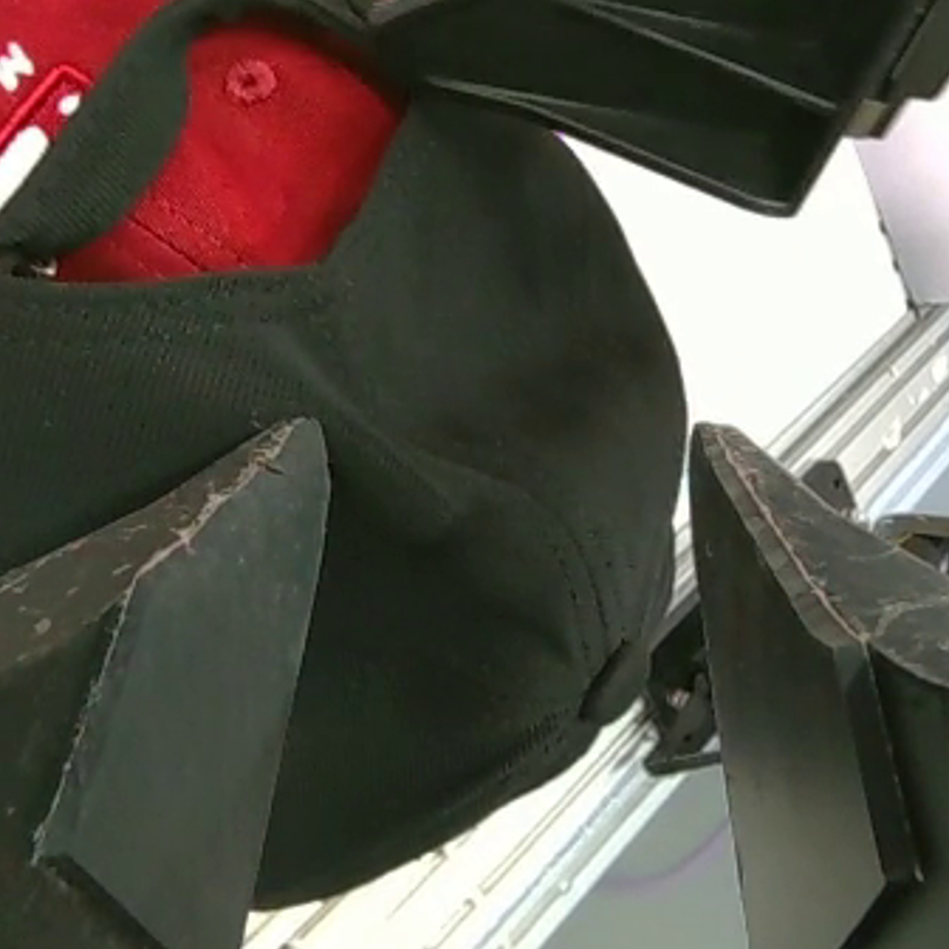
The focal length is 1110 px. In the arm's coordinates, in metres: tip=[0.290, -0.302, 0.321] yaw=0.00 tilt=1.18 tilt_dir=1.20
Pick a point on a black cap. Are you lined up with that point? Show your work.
Black cap: pixel (309, 396)
Spot straight below the gripper: (406, 451)
Gap right in the picture ≈ -0.014 m
Gap up in the picture ≈ 0.008 m
Picture right, in the arm's axes = (cos(yaw), sin(yaw)) = (cos(0.00), sin(0.00)) = (1.000, 0.000)
Picture up, in the arm's axes = (-sin(yaw), cos(yaw)) = (0.000, 1.000)
Move = gap right × picture right + gap up × picture up = -0.014 × (1.000, 0.000) + 0.008 × (0.000, 1.000) = (-0.014, 0.008) m
Goal = tip + move = (0.290, -0.302) + (-0.014, 0.008) = (0.276, -0.294) m
Distance to move = √((-0.014)² + 0.008²) = 0.016 m
Lined up (within 0.02 m)? 0.016 < 0.02, so yes
